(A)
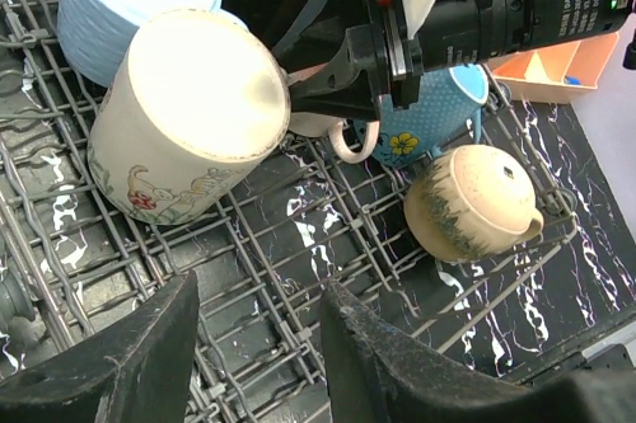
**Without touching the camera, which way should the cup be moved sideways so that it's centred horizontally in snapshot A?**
right

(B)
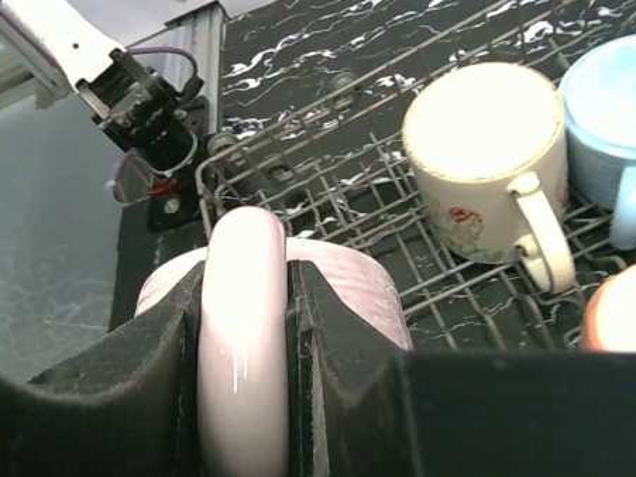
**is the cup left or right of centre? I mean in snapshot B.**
right

